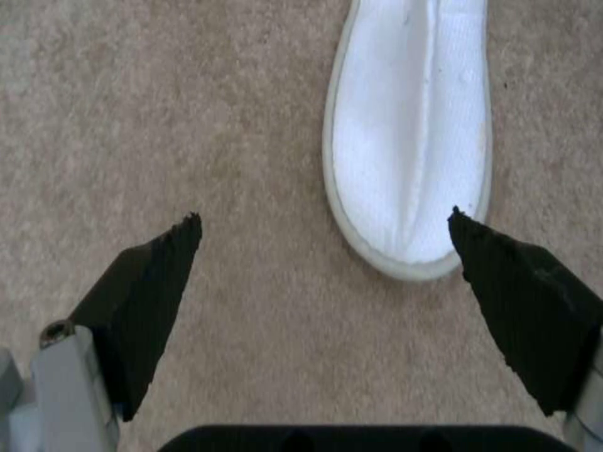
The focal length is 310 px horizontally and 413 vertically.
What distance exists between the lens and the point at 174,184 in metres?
0.215

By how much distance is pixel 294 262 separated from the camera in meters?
0.210

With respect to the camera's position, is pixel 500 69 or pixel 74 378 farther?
pixel 500 69

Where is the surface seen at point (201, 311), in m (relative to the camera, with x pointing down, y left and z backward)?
(0.043, 0.067, -0.203)

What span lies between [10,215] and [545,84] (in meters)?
0.391

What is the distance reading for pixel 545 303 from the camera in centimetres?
8.1

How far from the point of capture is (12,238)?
0.673 feet

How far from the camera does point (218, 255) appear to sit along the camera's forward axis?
8.23 inches

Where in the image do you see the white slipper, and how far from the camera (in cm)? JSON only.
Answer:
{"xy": [411, 125], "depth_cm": 20.2}

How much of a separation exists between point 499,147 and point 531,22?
3.33 inches

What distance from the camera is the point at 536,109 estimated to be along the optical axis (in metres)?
0.226

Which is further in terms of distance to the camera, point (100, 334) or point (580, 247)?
point (580, 247)

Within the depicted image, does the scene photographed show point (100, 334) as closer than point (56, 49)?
Yes

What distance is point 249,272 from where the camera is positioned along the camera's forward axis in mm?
208

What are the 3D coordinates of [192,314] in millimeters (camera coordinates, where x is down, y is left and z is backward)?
(44, 73, -203)

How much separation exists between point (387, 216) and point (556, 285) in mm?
116

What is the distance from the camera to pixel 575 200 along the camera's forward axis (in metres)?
0.218

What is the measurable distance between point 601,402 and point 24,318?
28.2 cm
